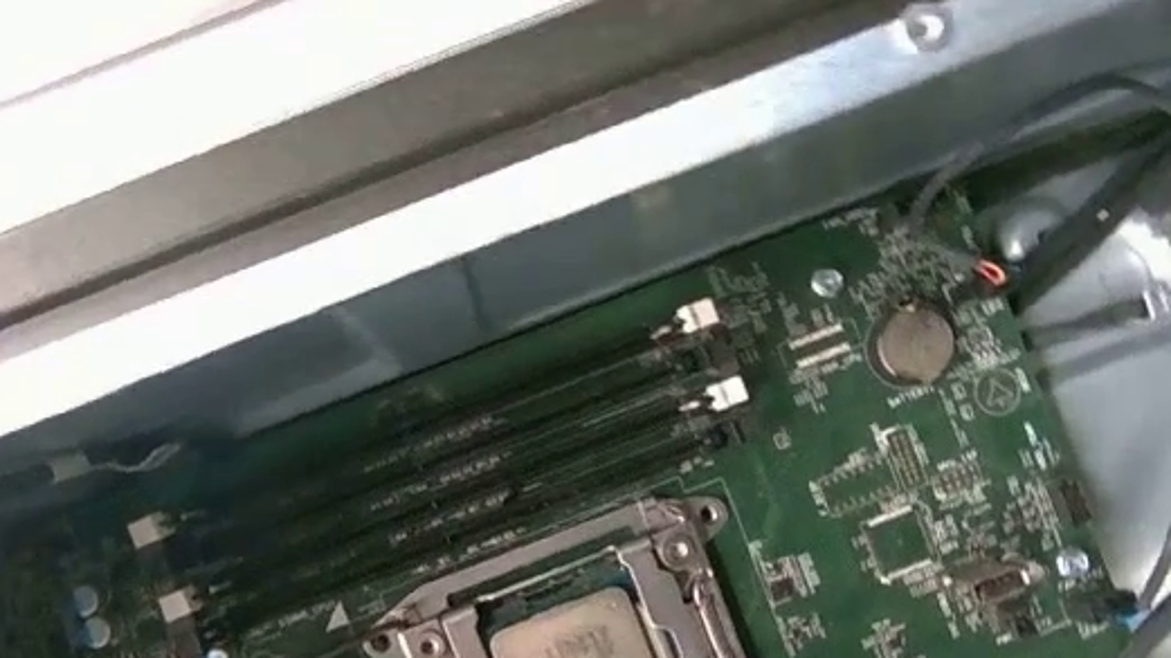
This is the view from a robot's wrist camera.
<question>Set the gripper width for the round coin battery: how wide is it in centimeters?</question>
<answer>2.2 centimetres</answer>
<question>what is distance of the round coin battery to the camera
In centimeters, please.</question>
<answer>23.2 centimetres</answer>
